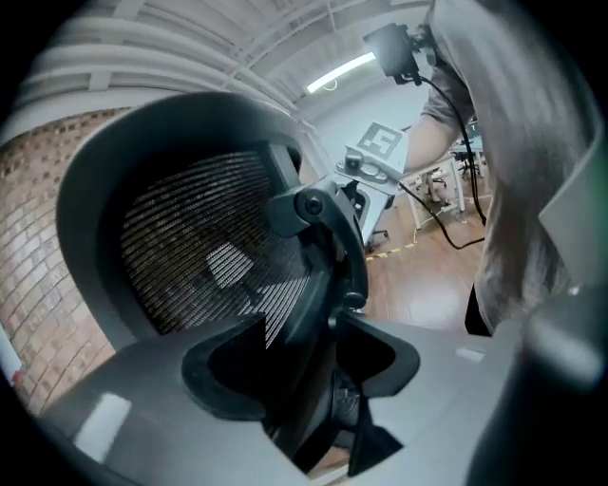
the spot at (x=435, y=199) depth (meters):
1.701
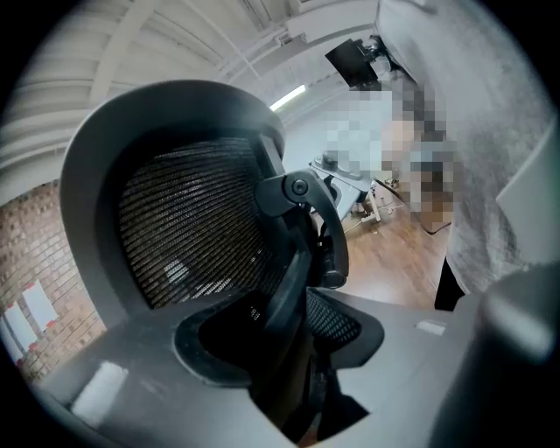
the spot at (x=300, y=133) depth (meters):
2.710
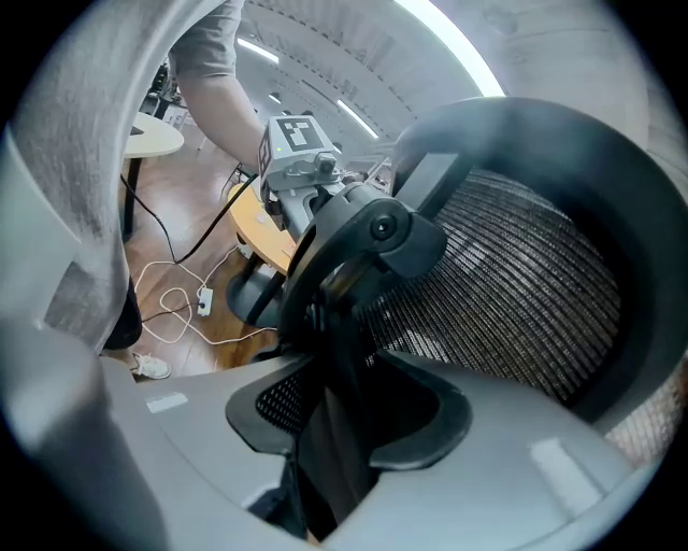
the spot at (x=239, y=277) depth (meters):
1.170
